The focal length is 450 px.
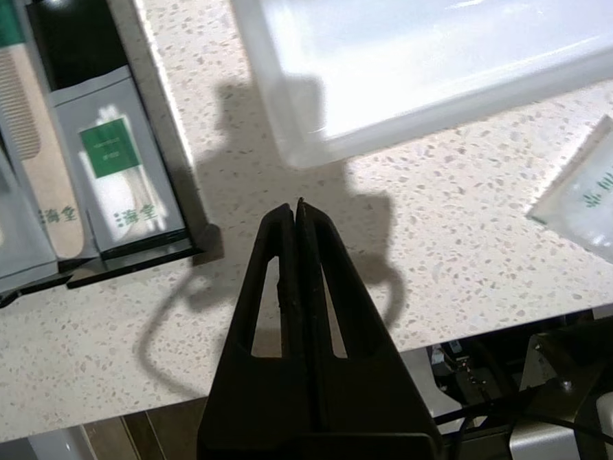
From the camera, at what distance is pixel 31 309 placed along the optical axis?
292 millimetres

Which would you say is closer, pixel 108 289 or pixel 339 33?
pixel 339 33

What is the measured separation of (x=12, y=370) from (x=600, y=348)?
1.716ft

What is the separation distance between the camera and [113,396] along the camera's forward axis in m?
0.305

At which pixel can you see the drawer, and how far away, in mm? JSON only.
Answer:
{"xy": [175, 155], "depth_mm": 267}

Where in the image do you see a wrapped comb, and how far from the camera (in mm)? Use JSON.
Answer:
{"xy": [24, 126], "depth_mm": 246}

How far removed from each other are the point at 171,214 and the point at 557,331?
0.445 m

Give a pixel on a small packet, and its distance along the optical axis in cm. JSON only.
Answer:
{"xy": [113, 167], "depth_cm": 25.2}

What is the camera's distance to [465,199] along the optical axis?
0.903 ft

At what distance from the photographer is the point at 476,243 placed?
0.921 ft

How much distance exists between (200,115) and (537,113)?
19.3cm

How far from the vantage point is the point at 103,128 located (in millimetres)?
246

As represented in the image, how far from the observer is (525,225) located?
0.915ft

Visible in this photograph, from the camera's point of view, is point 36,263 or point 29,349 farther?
point 29,349

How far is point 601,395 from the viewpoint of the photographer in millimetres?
401

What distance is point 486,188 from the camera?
274 millimetres

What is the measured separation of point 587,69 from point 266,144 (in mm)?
180

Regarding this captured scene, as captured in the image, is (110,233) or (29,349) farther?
(29,349)

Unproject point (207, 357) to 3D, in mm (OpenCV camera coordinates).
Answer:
(-69, 88, 300)

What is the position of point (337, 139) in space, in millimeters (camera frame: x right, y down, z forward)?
(18, -53, 270)
